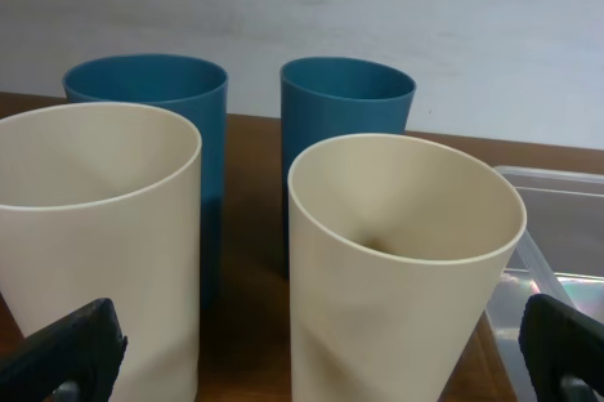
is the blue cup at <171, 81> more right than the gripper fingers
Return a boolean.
false

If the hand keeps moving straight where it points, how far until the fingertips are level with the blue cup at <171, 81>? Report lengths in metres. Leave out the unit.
0.212

